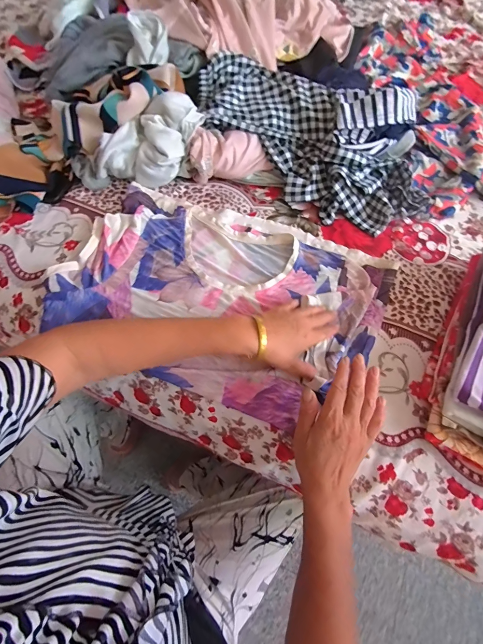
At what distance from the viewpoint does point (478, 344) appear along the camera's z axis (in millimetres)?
367

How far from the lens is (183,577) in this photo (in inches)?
11.48

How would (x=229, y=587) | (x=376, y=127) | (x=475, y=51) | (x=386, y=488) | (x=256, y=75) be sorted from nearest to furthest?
(x=386, y=488), (x=229, y=587), (x=376, y=127), (x=256, y=75), (x=475, y=51)

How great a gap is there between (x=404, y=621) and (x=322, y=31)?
1358mm

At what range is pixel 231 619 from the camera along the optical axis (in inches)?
15.87

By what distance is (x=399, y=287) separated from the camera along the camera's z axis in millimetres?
471

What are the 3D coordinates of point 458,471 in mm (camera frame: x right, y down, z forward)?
(266, 184, 362)

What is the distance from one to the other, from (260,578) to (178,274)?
1.549ft

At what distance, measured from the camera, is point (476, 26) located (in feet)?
2.552

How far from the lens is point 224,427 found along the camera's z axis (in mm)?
400

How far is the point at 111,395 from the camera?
44.9 cm

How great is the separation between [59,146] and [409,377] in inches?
27.63

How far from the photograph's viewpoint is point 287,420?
1.269 ft

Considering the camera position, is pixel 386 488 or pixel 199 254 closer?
pixel 386 488

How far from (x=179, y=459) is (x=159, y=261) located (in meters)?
0.580

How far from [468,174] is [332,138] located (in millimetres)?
275

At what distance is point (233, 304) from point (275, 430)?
0.189m

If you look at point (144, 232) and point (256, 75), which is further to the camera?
point (256, 75)

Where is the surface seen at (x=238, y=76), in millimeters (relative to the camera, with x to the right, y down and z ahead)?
(-6, -478, 573)

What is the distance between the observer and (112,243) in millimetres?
490

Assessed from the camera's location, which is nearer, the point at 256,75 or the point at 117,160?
the point at 117,160

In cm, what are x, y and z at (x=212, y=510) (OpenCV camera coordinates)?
(-4.9, 31.4, 49.0)

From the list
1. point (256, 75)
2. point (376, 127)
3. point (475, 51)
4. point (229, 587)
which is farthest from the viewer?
point (475, 51)
